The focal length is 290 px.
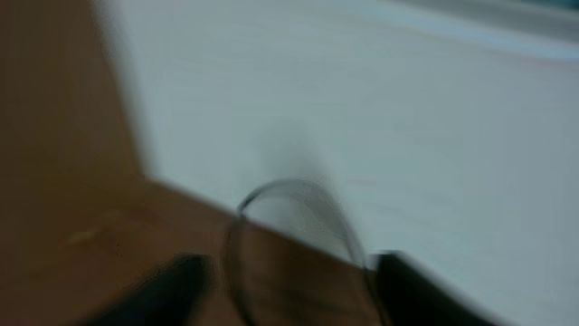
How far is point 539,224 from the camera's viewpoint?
30.3cm

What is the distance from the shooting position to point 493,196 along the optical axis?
1.002ft

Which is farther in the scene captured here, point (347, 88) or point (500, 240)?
point (500, 240)

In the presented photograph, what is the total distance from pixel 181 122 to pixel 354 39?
28.1 cm

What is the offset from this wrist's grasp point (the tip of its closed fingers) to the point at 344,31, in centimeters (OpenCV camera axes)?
(5.0, -15.7, 17.7)

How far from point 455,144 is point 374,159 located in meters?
0.09

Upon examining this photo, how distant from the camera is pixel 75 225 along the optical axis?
43.4cm

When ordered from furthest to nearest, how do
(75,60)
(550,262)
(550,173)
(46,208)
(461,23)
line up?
(46,208) → (75,60) → (550,262) → (550,173) → (461,23)

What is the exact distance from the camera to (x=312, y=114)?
338 millimetres

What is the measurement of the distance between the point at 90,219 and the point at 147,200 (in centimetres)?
8.9

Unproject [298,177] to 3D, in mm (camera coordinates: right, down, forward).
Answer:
(9, 20, 405)

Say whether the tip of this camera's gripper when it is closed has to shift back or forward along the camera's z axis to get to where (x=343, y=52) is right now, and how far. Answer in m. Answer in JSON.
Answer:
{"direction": "forward", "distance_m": 0.188}

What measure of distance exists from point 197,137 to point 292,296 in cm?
27.0

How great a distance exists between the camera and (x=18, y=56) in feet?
0.99

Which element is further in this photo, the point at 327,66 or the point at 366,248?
the point at 366,248

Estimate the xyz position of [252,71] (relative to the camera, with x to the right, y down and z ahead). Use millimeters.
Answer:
(-45, -105, 337)

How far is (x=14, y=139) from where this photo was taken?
324 millimetres

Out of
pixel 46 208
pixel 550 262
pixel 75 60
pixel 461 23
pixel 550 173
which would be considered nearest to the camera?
pixel 461 23

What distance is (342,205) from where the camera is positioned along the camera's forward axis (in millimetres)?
400

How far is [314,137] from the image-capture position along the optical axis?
1.162 ft

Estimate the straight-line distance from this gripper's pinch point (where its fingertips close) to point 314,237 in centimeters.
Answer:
38.2

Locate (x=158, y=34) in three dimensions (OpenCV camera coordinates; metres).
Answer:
(-0.164, -0.159, 0.360)

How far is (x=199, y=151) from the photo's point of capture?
0.46m

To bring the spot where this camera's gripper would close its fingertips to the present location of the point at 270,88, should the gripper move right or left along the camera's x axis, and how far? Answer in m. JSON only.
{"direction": "left", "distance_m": 0.023}

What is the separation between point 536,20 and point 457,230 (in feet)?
0.74

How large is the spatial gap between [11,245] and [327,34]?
1.476 ft

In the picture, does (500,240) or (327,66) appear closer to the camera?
(327,66)
